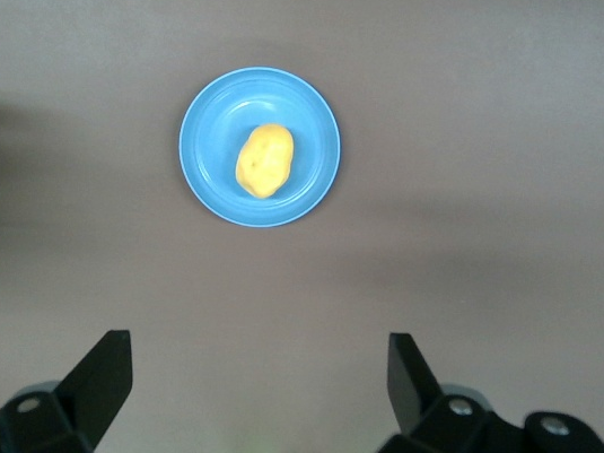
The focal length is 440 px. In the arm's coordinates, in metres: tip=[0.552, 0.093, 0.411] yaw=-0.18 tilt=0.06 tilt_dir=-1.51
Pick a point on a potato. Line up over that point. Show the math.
Potato: pixel (265, 159)
Spot straight below the gripper: (276, 180)
Gap right in the image: about -0.013 m
Gap up in the image: about 0.025 m
Image right, in the arm's axes = (cos(yaw), sin(yaw)) = (cos(-0.18), sin(-0.18)) = (0.984, -0.179)
Image up, in the arm's axes = (-sin(yaw), cos(yaw)) = (0.179, 0.984)
Move = gap right * image right + gap up * image up = -0.013 * (0.984, -0.179) + 0.025 * (0.179, 0.984) = (-0.008, 0.027) m
Target = tip + move = (0.552, 0.093) + (-0.008, 0.027) = (0.544, 0.120) m
Length of the move = sqrt((-0.008)^2 + 0.027^2) = 0.028 m
Already lined up (within 0.02 m)? 0.028 >= 0.02, so no
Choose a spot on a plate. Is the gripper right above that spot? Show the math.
Plate: pixel (203, 154)
Spot straight below the gripper: (276, 180)
Gap right in the image: about -0.092 m
Gap up in the image: about 0.028 m
Image right, in the arm's axes = (cos(yaw), sin(yaw)) = (cos(-0.18), sin(-0.18)) = (0.984, -0.179)
Image up, in the arm's axes = (-sin(yaw), cos(yaw)) = (0.179, 0.984)
Move = gap right * image right + gap up * image up = -0.092 * (0.984, -0.179) + 0.028 * (0.179, 0.984) = (-0.086, 0.044) m
Target = tip + move = (0.552, 0.093) + (-0.086, 0.044) = (0.466, 0.137) m
Length of the move = sqrt((-0.086)^2 + 0.044^2) = 0.097 m
Lined up (within 0.02 m)? 0.097 >= 0.02, so no
